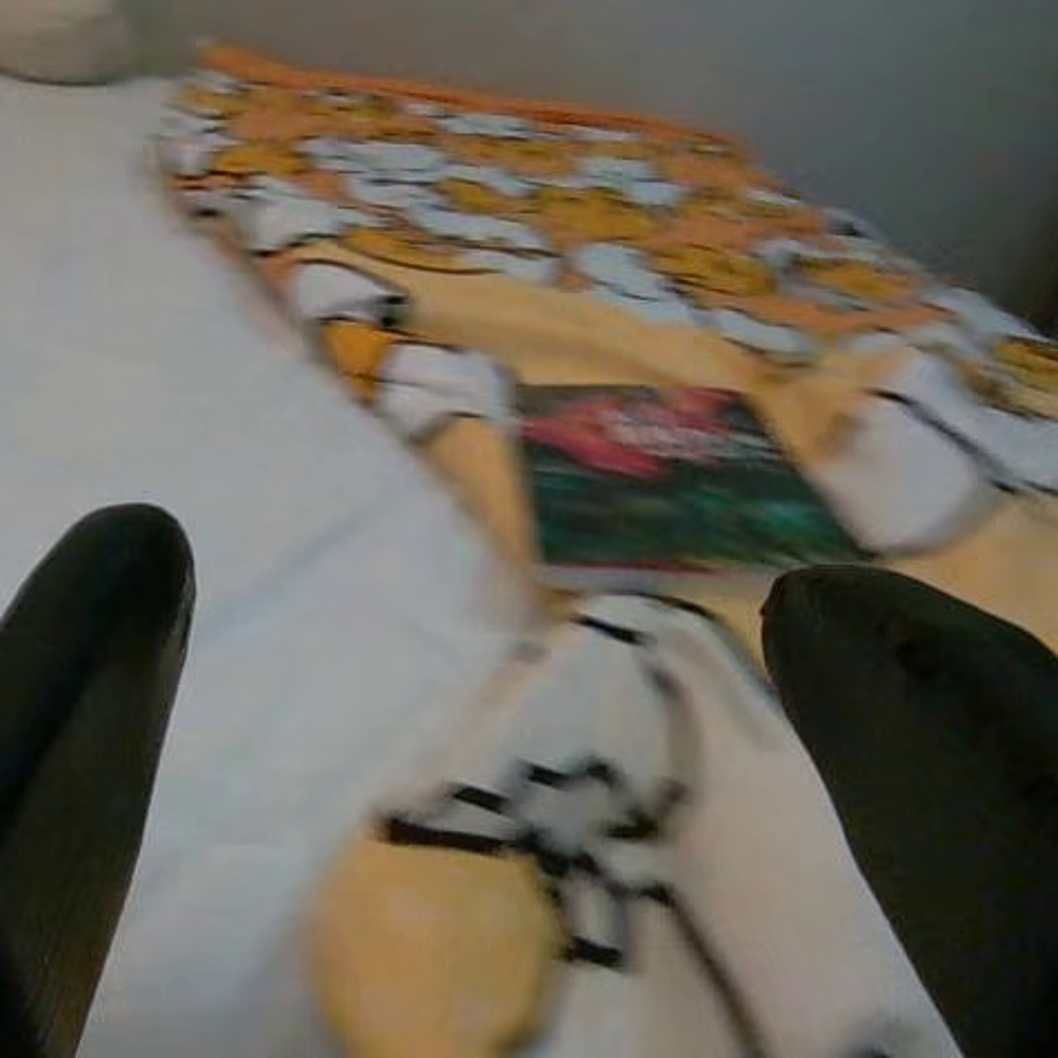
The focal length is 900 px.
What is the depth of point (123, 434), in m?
0.45
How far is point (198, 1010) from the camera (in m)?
0.26
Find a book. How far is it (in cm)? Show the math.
Location: (667, 472)
Edge pixels: (525, 484), (814, 484)
Size in the image = 814 - 525 = 289 px
True size ≈ 13.7 cm
Distance from the camera = focal length * true size / size in the image = 900 * 13.7 / 289 = 42.7 cm
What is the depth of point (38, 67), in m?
1.03
